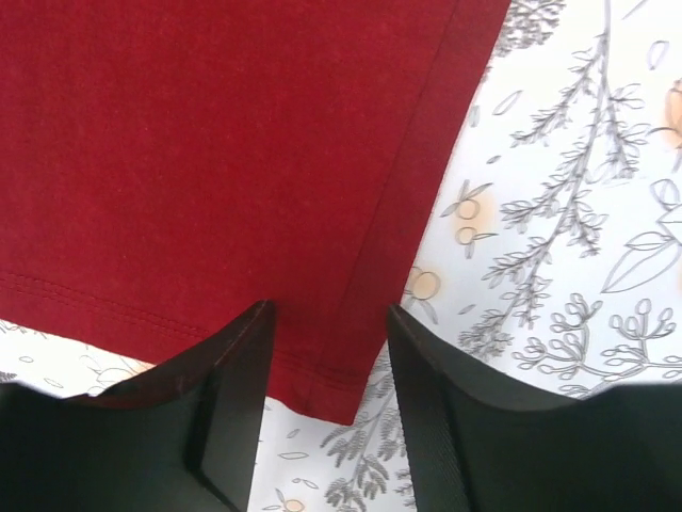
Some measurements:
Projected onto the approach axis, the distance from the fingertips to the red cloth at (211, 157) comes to 31 mm.
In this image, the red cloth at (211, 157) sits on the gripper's left.
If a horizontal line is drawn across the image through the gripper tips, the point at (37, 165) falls above it.
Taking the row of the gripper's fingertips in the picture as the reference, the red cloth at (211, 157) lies above it.
